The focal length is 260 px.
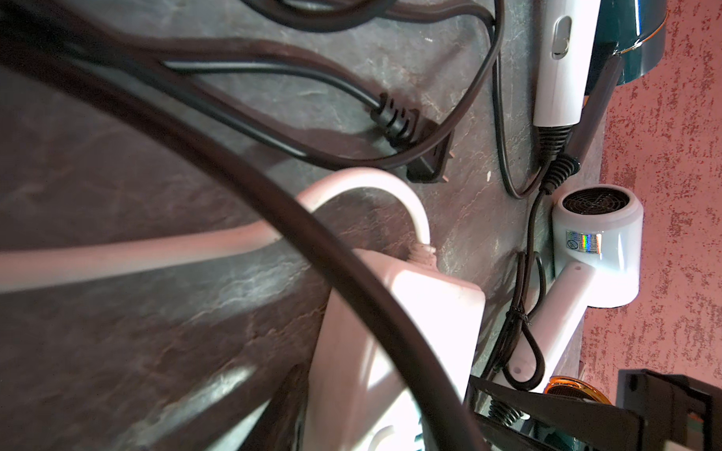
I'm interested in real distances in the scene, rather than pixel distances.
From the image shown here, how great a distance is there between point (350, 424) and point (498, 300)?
7.57 inches

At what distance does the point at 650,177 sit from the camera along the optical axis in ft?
1.566

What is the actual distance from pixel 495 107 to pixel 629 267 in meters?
0.232

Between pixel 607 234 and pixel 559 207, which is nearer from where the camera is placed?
pixel 607 234

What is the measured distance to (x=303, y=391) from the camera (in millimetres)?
88

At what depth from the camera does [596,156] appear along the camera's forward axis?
0.434m

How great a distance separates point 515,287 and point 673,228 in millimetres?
471

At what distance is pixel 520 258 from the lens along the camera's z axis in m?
0.248

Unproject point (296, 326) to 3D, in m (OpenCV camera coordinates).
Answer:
(-0.024, 0.035, 0.099)

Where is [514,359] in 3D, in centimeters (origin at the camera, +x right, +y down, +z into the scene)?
(13.5, 10.9, 23.0)

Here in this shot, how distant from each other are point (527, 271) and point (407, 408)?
0.208 meters

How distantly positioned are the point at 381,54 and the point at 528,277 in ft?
0.759

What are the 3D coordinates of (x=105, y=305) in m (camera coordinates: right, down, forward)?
(-0.061, 0.018, 0.064)

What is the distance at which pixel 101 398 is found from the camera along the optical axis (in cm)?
6.6

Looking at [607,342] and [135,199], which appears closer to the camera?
[135,199]

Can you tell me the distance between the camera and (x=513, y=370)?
8.85 inches

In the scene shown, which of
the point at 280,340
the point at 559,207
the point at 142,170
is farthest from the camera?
the point at 559,207

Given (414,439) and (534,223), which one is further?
(534,223)

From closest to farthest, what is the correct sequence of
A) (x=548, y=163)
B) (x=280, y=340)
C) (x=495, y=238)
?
(x=280, y=340)
(x=495, y=238)
(x=548, y=163)

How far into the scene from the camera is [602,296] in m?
0.285

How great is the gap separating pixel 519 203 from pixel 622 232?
11.2 cm

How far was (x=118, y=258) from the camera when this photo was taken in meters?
0.063

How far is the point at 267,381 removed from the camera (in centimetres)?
9.4
